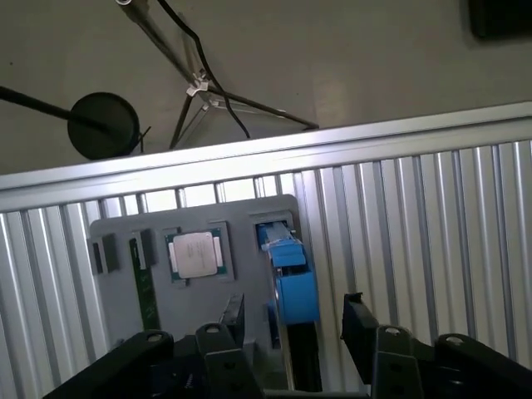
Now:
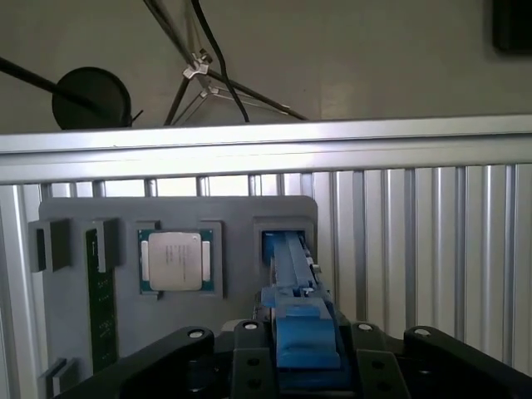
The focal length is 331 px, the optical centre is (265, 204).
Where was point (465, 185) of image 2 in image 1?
[423, 170]
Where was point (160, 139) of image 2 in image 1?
[182, 157]
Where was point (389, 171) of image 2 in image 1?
[361, 165]
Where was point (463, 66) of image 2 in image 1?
[445, 56]
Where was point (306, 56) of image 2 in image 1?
[296, 61]
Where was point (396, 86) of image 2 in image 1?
[383, 81]
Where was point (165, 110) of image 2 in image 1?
[172, 126]
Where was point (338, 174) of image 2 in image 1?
[322, 171]
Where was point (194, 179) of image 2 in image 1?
[210, 185]
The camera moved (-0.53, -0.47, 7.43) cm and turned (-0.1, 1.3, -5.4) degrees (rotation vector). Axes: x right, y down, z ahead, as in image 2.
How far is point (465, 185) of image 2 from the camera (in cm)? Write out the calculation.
Same point in image 1: (423, 170)
Lens distortion: small
With the camera's turn undone = (423, 170) rotated by (0.1, -1.3, 5.4) degrees = (416, 184)
Shift in x = 416 - 465 = -49 px
Pixels from centre = 416 - 265 = 151 px
Depth = (focal length × move right - pixels from centre × move ahead) / shift = (331 × (-0.53) - 151 × 7.43) / (-49) = (-175.43 - 1121.93) / (-49) = -1297.36 / (-49) = 26.5 cm
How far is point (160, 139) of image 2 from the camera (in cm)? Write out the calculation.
Same point in image 1: (182, 157)
Lens distortion: small
With the camera's turn undone = (182, 157) rotated by (0.1, -1.3, 5.4) degrees = (179, 148)
Shift in x = 179 - 160 = 19 px
Pixels from centre = 179 - 265 = -86 px
Depth = (focal length × move right - pixels from centre × move ahead) / shift = (331 × (-0.53) - (-86) × 7.43) / 19 = (-175.43 - (-638.98)) / 19 = 463.55 / 19 = 24.4 cm
